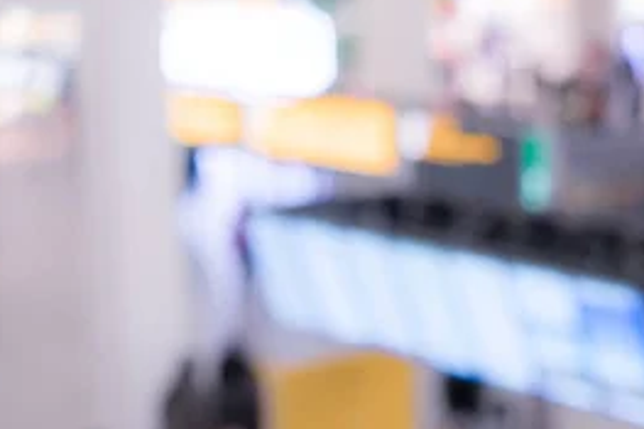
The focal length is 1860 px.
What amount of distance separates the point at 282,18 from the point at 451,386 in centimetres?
1445

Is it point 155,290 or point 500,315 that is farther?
point 155,290

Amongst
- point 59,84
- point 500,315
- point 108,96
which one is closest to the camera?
point 500,315

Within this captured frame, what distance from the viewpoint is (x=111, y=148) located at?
1289 centimetres

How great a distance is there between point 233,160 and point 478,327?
17.6m

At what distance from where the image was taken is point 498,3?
36.3 meters

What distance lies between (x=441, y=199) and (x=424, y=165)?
808 centimetres

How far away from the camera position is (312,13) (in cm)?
2907

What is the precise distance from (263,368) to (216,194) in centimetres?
1524

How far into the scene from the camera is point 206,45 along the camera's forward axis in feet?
90.8

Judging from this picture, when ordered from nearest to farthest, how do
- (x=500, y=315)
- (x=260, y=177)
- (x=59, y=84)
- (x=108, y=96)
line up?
(x=500, y=315) → (x=108, y=96) → (x=260, y=177) → (x=59, y=84)

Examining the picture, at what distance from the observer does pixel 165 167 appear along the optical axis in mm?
13031

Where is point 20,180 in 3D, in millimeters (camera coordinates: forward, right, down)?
(29482, -4678, -524)

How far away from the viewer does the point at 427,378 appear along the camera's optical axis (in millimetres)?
16312

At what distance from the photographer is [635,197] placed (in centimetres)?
2619

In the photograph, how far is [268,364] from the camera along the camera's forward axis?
1216cm

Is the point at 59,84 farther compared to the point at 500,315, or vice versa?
the point at 59,84

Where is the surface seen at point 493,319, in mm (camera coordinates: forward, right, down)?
(10583, 976, 599)

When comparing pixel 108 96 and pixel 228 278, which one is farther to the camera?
pixel 228 278

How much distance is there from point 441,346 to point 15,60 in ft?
91.4

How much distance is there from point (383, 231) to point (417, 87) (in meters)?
10.6

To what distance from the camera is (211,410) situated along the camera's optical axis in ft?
37.1

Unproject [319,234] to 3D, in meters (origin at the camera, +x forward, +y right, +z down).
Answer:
(11.57, -0.01, 0.12)
